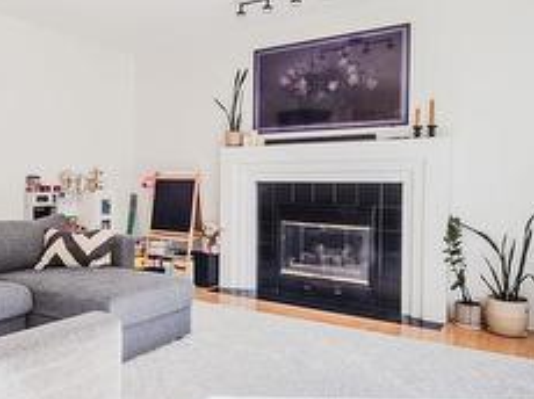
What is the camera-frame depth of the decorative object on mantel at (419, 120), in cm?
417.0
